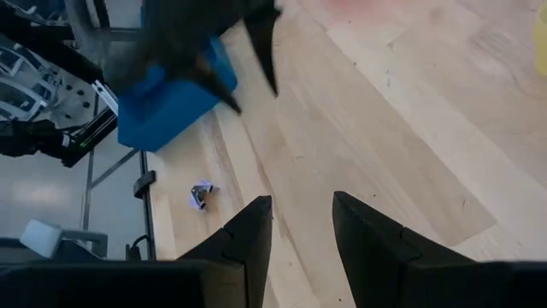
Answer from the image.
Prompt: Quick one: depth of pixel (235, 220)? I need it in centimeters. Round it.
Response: 8 centimeters, roughly.

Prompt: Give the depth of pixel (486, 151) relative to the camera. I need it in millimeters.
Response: About 271 millimeters from the camera.

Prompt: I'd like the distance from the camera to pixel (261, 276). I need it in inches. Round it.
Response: Its depth is about 3 inches.

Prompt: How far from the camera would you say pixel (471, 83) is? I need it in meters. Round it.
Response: 0.30 meters, roughly.

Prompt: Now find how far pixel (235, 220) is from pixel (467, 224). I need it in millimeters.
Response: Somewhere around 265 millimeters.

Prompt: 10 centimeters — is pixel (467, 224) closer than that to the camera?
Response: No.

